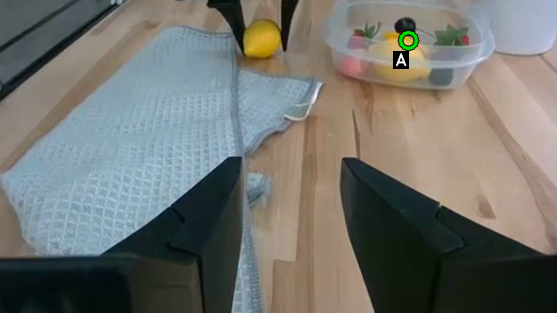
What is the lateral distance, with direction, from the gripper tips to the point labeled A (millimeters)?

130 mm right, approximately.

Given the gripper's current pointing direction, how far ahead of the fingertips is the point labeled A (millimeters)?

That'd be 282 mm.

